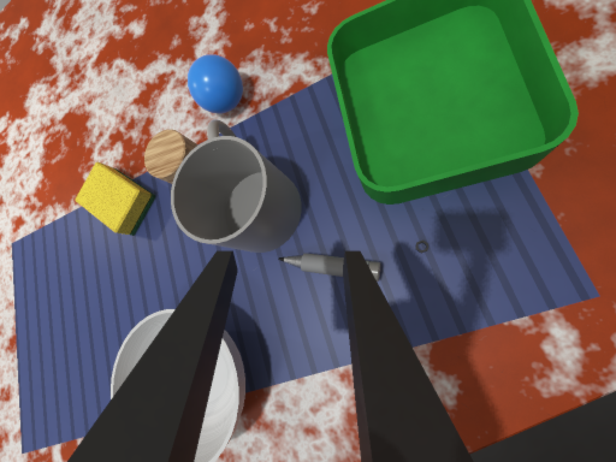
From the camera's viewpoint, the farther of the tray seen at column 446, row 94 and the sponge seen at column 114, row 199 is the sponge.
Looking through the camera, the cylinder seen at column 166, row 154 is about 275 mm away.
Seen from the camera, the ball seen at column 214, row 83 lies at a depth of 289 mm.
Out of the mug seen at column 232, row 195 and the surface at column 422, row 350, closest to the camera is the surface at column 422, row 350.
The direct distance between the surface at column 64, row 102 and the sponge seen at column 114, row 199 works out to 235 mm.
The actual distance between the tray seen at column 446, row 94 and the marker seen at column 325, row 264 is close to 186 mm.
